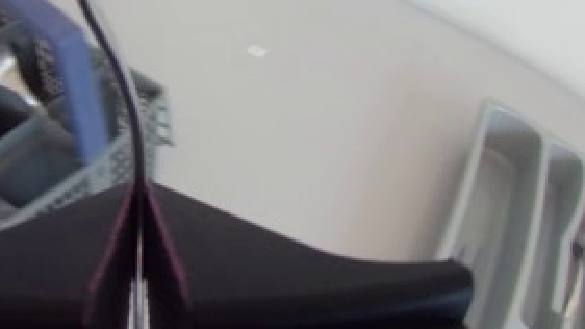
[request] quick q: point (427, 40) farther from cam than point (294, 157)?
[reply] yes
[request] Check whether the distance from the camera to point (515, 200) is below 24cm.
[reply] no
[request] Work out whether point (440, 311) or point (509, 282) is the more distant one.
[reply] point (509, 282)
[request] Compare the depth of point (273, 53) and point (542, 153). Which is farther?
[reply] point (273, 53)
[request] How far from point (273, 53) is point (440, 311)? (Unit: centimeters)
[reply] 52.3
